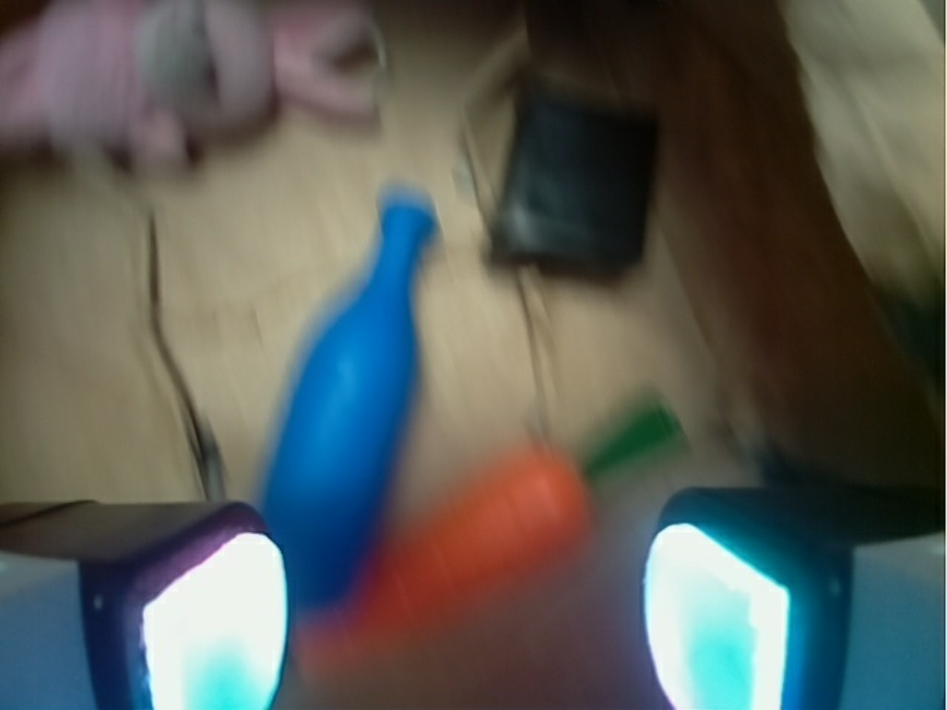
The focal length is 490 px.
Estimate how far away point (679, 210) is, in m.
0.158
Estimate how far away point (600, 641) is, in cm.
14.8
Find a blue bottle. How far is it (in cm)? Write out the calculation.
Location: (349, 400)
Opposite edges: (296, 384), (408, 416)
Apparent size = √((408 − 296)² + (416 − 384)²) = 116 px
Physical size ≈ 3.1 cm
Depth = focal length × physical size / apparent size = 490 × 3.1 / 116 = 13.1 cm
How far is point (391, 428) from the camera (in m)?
0.130
